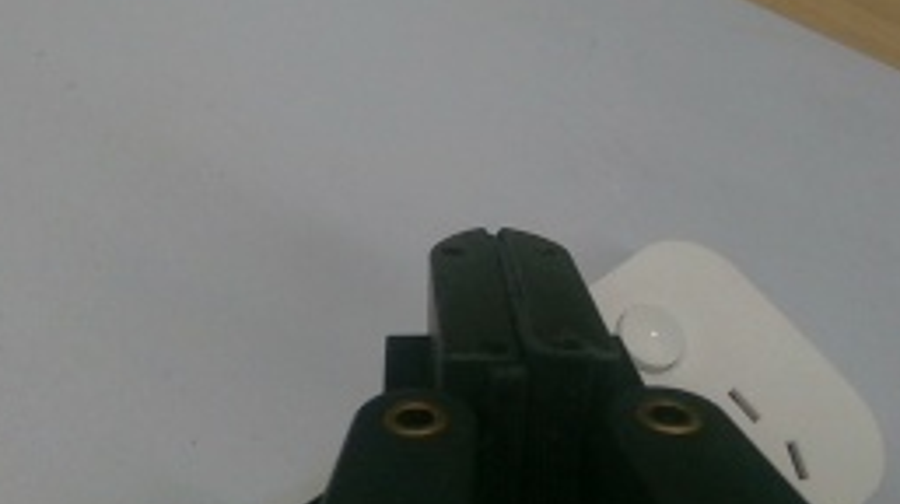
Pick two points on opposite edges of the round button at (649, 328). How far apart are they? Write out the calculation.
True span: about 1.3 cm
Edges: (637, 305), (667, 364)
Span in the image = sqrt((667 - 637)^2 + (364 - 305)^2) = 66 px
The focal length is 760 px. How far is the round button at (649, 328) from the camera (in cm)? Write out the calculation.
Depth = focal length * true span / span in the image = 760 * 1.3 / 66 = 15.0 cm
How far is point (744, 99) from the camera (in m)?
0.243
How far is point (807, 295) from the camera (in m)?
0.209
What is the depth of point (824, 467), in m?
0.151
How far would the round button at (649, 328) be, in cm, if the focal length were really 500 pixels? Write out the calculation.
Depth = focal length * true span / span in the image = 500 * 1.3 / 66 = 9.8 cm
